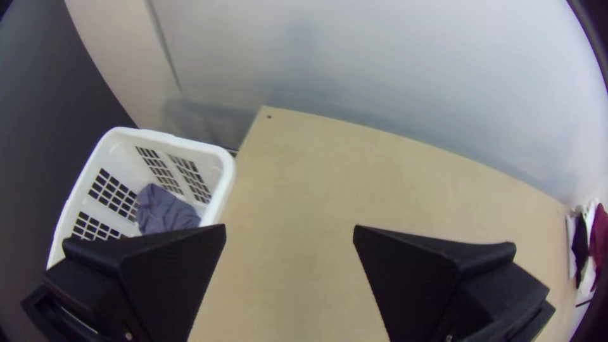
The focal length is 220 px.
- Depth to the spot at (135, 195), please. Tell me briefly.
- About 52.5 centimetres.
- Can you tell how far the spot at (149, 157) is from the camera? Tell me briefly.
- Roughly 44.6 centimetres.
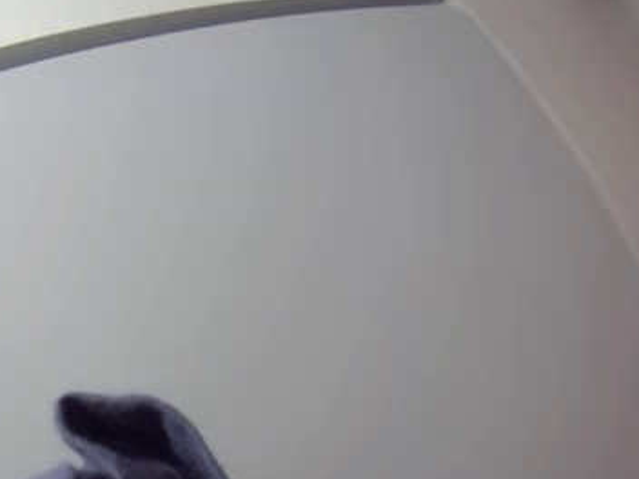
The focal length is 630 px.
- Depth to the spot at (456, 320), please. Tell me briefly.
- About 75.4 centimetres.
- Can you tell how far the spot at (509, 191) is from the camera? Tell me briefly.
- Roughly 91.3 centimetres.
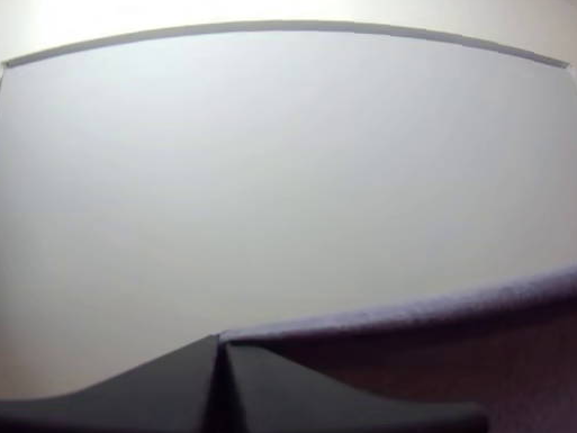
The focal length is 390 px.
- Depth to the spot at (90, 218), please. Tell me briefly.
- About 78.7 centimetres.
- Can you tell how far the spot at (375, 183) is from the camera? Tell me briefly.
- Roughly 86.2 centimetres.
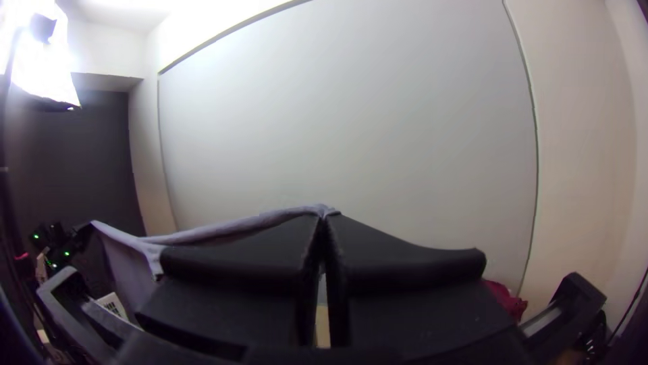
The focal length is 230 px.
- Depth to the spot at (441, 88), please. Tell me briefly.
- About 67.9 centimetres.
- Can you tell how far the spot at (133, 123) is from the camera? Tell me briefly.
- Roughly 128.0 centimetres.
